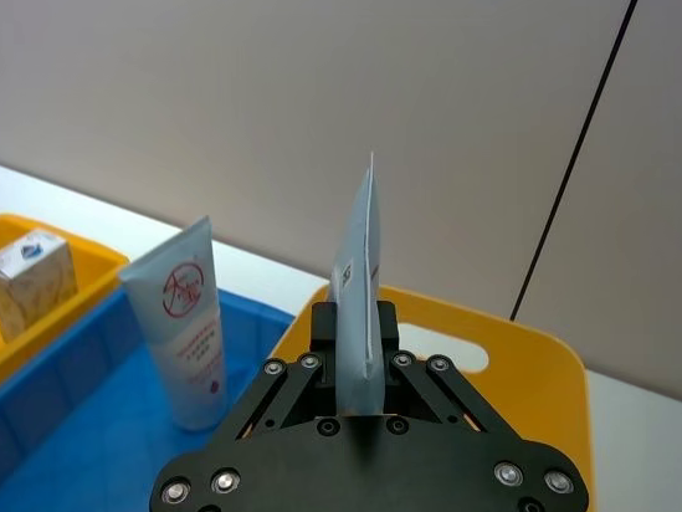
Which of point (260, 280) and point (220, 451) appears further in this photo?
point (260, 280)

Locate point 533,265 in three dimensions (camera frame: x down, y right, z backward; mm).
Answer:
(8, 159, -405)

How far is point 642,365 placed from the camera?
415 mm

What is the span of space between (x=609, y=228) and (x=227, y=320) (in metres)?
0.320

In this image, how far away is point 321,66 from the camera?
15.55 inches

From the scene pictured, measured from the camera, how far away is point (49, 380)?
1.206 feet

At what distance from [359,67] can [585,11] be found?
0.158m

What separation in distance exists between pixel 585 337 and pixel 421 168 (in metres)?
0.205

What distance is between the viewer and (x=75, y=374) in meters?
0.391

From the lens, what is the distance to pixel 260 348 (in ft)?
1.462

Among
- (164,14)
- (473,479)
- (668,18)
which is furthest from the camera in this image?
(164,14)

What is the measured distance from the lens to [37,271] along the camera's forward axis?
403mm

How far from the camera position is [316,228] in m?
0.502

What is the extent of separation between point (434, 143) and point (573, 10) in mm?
127

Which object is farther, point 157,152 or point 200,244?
point 157,152

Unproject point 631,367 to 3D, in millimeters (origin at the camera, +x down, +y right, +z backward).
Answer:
(96, 251, -421)

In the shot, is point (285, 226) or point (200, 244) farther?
point (285, 226)

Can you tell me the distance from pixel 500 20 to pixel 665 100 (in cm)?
11.3

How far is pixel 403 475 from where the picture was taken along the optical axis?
0.107 metres

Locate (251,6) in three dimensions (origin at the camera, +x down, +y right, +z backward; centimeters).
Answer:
(-20.1, -7.2, -39.2)

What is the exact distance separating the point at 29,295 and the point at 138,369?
4.40 inches

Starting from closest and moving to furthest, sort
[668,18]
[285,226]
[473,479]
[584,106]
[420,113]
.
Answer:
[473,479]
[668,18]
[584,106]
[420,113]
[285,226]

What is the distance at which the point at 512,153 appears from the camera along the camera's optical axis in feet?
1.185
